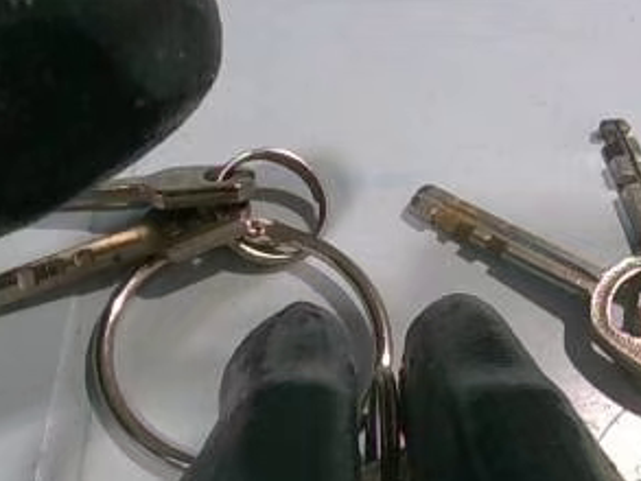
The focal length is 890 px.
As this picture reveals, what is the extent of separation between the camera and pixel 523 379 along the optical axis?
77 mm

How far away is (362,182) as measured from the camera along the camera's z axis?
5.47 inches

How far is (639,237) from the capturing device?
134 mm

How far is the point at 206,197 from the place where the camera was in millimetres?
133

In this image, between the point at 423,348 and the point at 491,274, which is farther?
the point at 491,274

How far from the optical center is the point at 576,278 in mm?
127

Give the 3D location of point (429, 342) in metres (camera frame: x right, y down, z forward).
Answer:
(0.011, 0.010, 0.090)

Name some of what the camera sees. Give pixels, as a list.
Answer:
- big key ring (108, 364)

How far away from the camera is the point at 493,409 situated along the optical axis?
7.3 centimetres

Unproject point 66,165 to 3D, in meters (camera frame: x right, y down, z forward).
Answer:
(-0.022, -0.006, 0.078)

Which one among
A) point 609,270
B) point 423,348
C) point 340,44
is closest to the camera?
point 423,348

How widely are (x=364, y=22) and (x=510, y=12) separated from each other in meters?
0.03

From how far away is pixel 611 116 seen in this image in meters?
0.15

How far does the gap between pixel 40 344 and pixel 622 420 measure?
8.0cm

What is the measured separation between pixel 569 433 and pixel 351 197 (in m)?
0.07

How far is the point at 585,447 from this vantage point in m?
0.07

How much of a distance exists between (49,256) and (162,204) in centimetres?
1.8

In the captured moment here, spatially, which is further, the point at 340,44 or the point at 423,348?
the point at 340,44
